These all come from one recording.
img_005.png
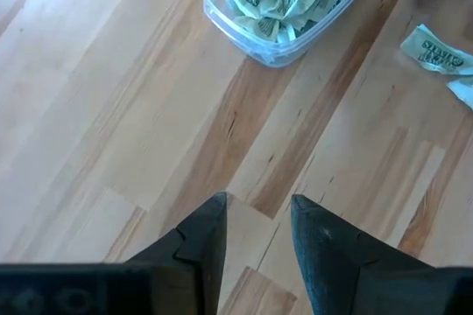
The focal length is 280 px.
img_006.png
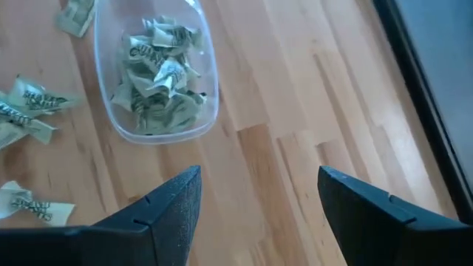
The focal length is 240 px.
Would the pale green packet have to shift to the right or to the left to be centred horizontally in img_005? left
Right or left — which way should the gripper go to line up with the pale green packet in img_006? left
